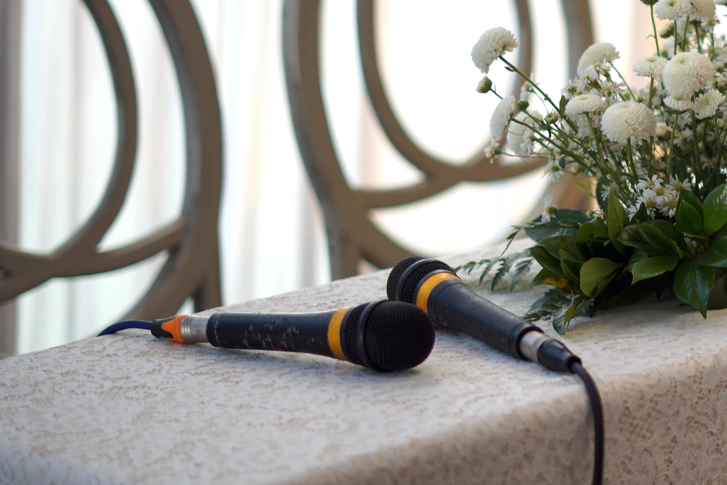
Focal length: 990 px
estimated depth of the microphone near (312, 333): 75.1 centimeters
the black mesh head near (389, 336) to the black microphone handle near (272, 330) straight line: 11.7 centimeters
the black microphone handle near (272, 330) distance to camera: 78.0 centimeters
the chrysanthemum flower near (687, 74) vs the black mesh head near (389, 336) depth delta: 12.7 centimeters
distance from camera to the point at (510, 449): 65.7 centimeters
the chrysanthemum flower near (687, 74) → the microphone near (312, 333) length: 38.5 centimeters
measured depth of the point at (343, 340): 72.9 centimeters
